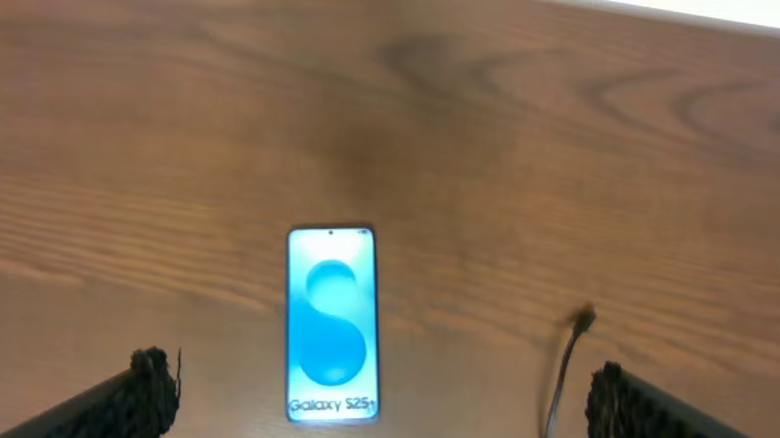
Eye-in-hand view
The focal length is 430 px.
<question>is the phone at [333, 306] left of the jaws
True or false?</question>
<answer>True</answer>
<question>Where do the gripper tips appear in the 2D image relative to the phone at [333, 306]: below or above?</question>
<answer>In the 2D image, the gripper tips are below the phone at [333, 306].</answer>
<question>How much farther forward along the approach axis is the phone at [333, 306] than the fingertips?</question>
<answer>Close to 22.6 centimetres.</answer>
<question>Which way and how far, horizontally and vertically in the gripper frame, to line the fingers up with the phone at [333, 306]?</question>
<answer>Go 4.0 centimetres left and 13.6 centimetres down.</answer>
